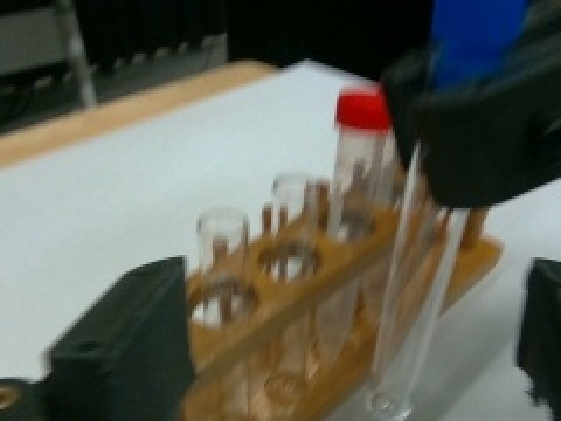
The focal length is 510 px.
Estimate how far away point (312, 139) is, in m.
0.435
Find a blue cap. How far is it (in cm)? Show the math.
Pixel: (478, 19)
Edge pixels: (433, 40), (513, 40)
Span in pixels = 513 - 433 = 80 px
Physical span: about 1.5 cm
Distance = focal length * physical span / span in pixels = 510 * 1.5 / 80 = 9.6 cm
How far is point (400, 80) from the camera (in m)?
0.106
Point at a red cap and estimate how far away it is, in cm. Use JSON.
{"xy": [361, 108], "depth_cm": 16.7}
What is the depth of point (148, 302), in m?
0.082
